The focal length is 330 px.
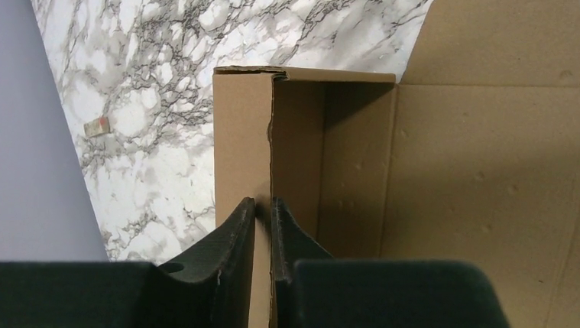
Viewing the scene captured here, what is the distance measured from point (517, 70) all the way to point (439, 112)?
0.132 feet

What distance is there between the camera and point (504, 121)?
6.67 inches

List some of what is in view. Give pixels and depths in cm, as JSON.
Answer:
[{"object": "scrap", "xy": [96, 126], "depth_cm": 43.3}, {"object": "box", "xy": [480, 174], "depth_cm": 18.0}]

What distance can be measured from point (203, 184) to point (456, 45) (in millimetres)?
247

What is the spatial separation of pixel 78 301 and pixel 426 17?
204 mm

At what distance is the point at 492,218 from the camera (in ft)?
0.589

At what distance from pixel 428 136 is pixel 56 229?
0.567m

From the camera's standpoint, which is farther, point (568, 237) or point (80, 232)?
point (80, 232)

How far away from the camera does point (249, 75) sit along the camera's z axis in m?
0.135

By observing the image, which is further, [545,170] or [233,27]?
[233,27]

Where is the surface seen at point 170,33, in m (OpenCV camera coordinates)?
(-0.120, -0.130, 0.325)

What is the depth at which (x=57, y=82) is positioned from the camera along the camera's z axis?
52.0 centimetres

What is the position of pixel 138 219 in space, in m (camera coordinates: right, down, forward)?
(-0.198, 0.072, 0.424)

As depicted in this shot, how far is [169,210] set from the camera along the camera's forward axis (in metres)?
0.376

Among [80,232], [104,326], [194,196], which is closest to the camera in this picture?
[104,326]

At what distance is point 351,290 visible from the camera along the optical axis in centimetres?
3.3

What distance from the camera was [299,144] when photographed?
0.214 m

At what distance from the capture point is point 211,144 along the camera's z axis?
1.025 ft
